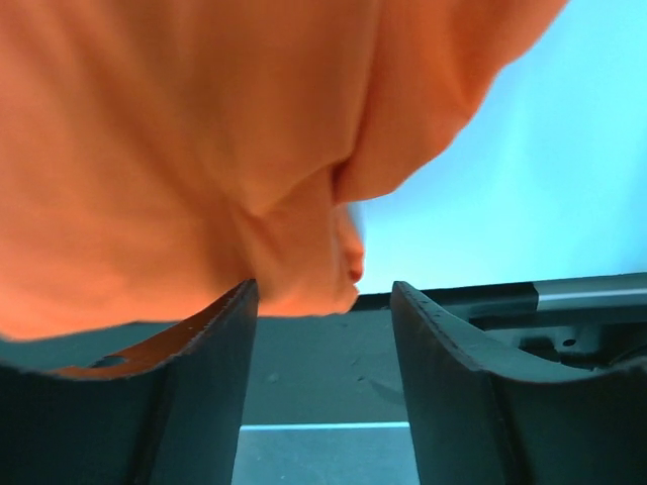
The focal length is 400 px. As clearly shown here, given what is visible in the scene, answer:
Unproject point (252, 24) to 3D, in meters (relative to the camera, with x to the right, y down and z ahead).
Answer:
(-0.022, -0.065, 0.115)

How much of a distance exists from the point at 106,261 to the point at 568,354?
0.24 meters

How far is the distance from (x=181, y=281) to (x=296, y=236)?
51 mm

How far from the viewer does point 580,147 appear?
154 millimetres

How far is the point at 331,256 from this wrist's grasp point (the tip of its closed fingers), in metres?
0.01

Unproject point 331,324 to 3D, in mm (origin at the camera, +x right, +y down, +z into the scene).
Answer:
(2, 45, 225)

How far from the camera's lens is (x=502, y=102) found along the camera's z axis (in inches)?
5.69

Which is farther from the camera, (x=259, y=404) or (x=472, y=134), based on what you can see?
(x=259, y=404)

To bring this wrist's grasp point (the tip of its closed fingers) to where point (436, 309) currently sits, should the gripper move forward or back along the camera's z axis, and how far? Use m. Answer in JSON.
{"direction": "back", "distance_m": 0.037}

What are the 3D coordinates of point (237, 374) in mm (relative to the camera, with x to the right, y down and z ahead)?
(-27, 38, 116)

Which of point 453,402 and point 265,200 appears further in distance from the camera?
point 265,200

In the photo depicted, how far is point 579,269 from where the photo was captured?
192mm

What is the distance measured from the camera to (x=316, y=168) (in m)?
0.13

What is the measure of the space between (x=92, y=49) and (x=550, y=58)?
149mm

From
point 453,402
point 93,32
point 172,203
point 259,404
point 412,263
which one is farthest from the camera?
point 259,404

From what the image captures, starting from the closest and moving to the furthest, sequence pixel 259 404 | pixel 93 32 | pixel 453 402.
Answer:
pixel 453 402
pixel 93 32
pixel 259 404

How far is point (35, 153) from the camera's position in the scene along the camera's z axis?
131 millimetres

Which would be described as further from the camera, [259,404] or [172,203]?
[259,404]

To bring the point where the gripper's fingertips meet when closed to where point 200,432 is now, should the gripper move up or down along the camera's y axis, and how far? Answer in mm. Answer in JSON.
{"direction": "down", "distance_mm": 24}

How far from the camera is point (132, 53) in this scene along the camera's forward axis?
0.396 feet

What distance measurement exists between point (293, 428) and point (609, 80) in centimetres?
28.7

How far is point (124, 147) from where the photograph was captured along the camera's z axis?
0.13 meters

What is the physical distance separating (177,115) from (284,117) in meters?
0.04

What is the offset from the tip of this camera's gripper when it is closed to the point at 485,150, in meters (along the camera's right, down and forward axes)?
(0.064, -0.055, 0.007)

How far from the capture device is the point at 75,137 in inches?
5.15

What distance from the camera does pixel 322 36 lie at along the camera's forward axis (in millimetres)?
117

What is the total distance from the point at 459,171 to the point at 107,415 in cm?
14.9
